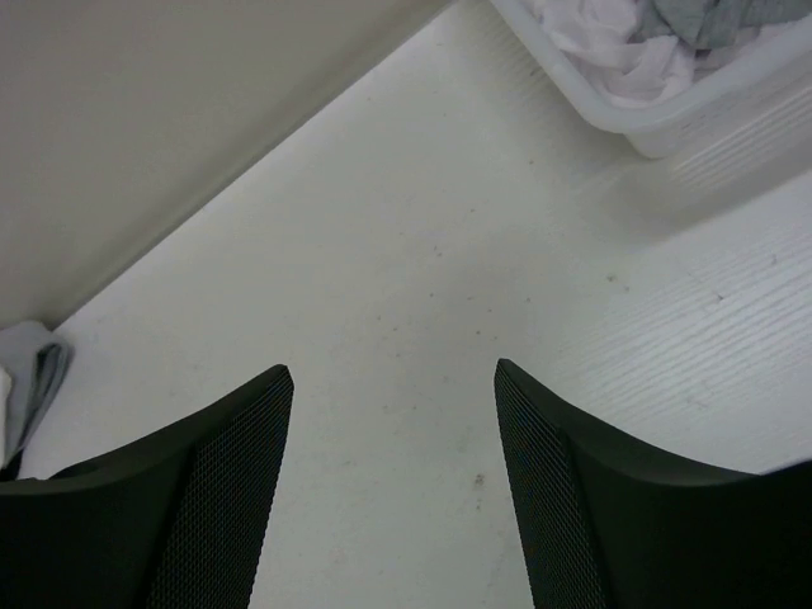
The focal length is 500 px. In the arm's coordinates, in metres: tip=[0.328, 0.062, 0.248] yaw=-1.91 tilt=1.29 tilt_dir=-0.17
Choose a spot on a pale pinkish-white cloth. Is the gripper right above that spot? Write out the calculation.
Pale pinkish-white cloth: at (605, 48)
Spot straight below the gripper: (576, 443)
Offset right in the image ≈ 0.069 m
Offset up in the image ≈ 0.255 m
Image right, in the arm's axes = (cos(yaw), sin(yaw)) = (cos(-1.91), sin(-1.91)) = (-0.333, -0.943)
Image up, in the arm's axes = (-sin(yaw), cos(yaw)) = (0.943, -0.333)
Move = offset right × image right + offset up × image up = 0.069 × (-0.333, -0.943) + 0.255 × (0.943, -0.333) = (0.217, -0.150) m
New position = tip + move = (0.328, 0.062) + (0.217, -0.150) = (0.545, -0.088) m
Length of the move = √(0.217² + (-0.150)²) = 0.264 m
Lined up (within 0.02 m)? 0.264 ≥ 0.02, so no
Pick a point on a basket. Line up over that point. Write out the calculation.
Basket: at (661, 121)
Spot straight below the gripper: (576, 443)
Offset right in the image ≈ 0.089 m
Offset up in the image ≈ 0.157 m
Image right, in the arm's axes = (cos(yaw), sin(yaw)) = (cos(-1.91), sin(-1.91)) = (-0.333, -0.943)
Image up, in the arm's axes = (-sin(yaw), cos(yaw)) = (0.943, -0.333)
Move = offset right × image right + offset up × image up = 0.089 × (-0.333, -0.943) + 0.157 × (0.943, -0.333) = (0.118, -0.136) m
New position = tip + move = (0.328, 0.062) + (0.118, -0.136) = (0.446, -0.074) m
Length of the move = √(0.118² + (-0.136)²) = 0.180 m
Lined up before moving (within 0.02 m)? 0.180 ≥ 0.02, so no
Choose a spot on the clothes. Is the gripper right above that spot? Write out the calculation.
Clothes: at (712, 19)
Spot straight below the gripper: (576, 443)
Offset right in the image ≈ 0.133 m
Offset up in the image ≈ 0.248 m
Image right, in the arm's axes = (cos(yaw), sin(yaw)) = (cos(-1.91), sin(-1.91)) = (-0.333, -0.943)
Image up, in the arm's axes = (-sin(yaw), cos(yaw)) = (0.943, -0.333)
Move = offset right × image right + offset up × image up = 0.133 × (-0.333, -0.943) + 0.248 × (0.943, -0.333) = (0.190, -0.208) m
New position = tip + move = (0.328, 0.062) + (0.190, -0.208) = (0.518, -0.146) m
Length of the move = √(0.190² + (-0.208)²) = 0.282 m
Lined up (within 0.02 m)? 0.282 ≥ 0.02, so no
